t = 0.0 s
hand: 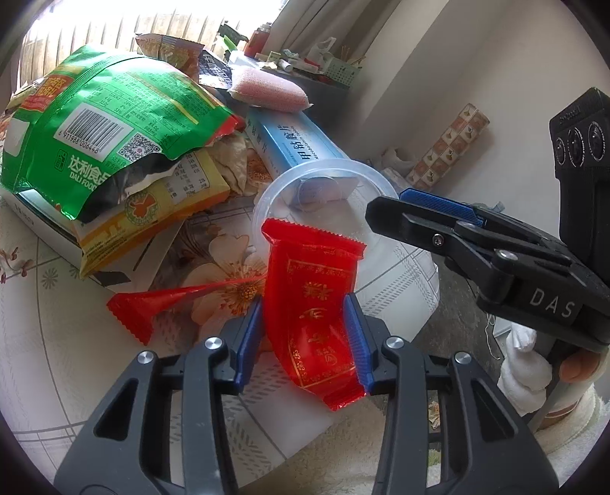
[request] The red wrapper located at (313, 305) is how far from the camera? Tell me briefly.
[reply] 12.5 centimetres or so.
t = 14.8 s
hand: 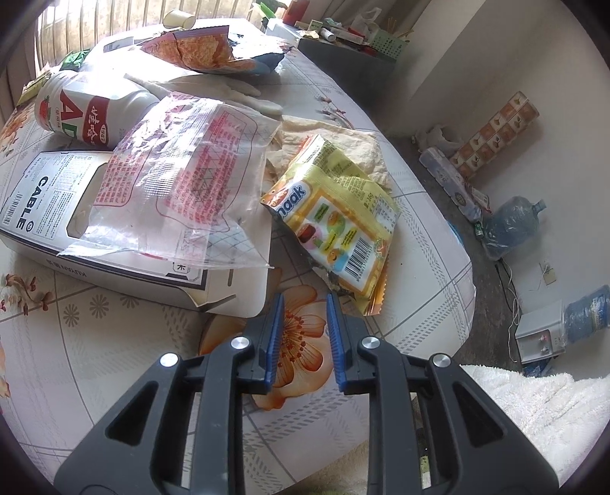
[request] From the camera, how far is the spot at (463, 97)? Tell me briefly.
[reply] 102.4 centimetres, roughly.
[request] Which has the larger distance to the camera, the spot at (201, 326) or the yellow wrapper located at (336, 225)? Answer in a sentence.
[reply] The yellow wrapper located at (336, 225) is more distant.
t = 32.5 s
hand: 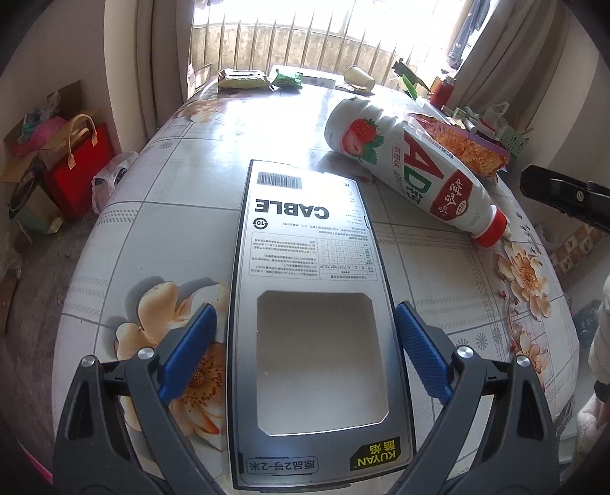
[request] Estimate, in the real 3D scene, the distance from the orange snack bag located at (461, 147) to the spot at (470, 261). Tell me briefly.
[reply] About 14.6 centimetres apart.
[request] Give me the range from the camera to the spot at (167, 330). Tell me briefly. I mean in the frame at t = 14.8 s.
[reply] Depth: 10.6 centimetres.
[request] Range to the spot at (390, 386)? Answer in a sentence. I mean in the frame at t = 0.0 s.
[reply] The camera is 6.4 centimetres from the spot at (390, 386).
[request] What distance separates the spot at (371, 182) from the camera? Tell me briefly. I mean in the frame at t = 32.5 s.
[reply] Maybe 21.8 centimetres.
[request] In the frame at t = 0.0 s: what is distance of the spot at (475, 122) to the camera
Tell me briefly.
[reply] 97.2 centimetres or so.
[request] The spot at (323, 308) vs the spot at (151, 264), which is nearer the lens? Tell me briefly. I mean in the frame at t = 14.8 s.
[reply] The spot at (151, 264), it seems.
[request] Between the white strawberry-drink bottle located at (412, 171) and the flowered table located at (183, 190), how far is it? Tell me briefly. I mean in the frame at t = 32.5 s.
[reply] ~18.8 centimetres
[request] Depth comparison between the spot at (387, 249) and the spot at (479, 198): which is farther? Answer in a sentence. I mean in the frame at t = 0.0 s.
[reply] The farther one is the spot at (479, 198).
